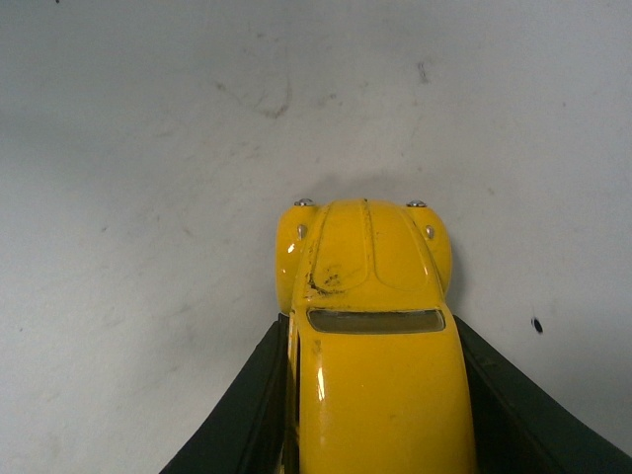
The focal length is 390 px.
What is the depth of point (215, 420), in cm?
6.7
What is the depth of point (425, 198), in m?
0.132
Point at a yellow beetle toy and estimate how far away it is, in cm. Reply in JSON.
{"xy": [370, 326], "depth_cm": 8.3}
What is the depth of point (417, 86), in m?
0.145
